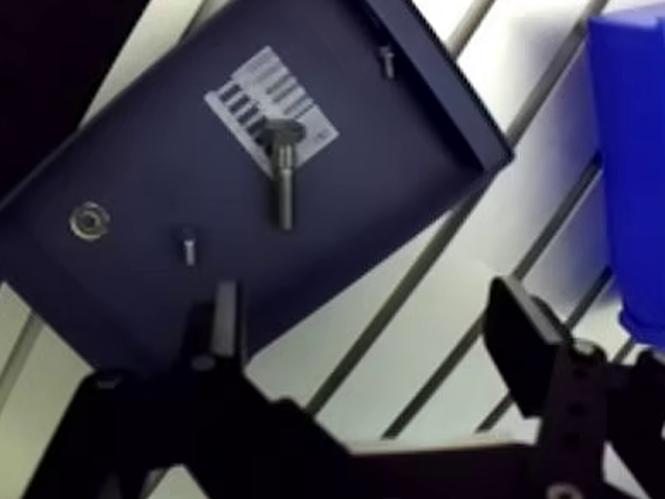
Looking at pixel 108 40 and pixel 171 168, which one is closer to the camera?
pixel 171 168

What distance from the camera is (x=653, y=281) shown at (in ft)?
0.950

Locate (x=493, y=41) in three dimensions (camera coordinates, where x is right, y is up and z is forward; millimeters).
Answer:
(76, 95, 288)

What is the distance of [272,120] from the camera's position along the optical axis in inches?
10.97

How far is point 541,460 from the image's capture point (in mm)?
96

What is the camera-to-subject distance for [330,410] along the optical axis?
13.80 inches

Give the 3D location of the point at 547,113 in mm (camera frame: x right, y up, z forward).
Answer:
(107, 65, 305)

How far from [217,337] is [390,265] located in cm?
18.7

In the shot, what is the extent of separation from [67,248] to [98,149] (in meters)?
0.050

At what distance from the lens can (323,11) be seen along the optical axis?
26.5cm

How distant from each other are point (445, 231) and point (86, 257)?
0.572ft

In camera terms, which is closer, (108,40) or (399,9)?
(399,9)

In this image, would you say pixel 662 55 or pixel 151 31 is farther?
pixel 151 31

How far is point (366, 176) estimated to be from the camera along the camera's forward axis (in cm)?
29.6

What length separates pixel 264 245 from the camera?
30.1 centimetres

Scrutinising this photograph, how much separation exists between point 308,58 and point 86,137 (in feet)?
0.336

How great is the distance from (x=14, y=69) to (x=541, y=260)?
3.734 ft

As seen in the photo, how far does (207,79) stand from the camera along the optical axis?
0.269m

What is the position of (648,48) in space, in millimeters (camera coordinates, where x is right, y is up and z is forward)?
(131, 80, 238)

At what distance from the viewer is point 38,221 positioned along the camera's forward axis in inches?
10.99

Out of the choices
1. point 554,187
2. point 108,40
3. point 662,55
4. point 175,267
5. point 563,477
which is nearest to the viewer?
point 563,477

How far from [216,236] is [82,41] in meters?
1.020

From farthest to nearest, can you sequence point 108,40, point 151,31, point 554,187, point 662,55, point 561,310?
point 108,40 > point 561,310 > point 554,187 > point 151,31 > point 662,55
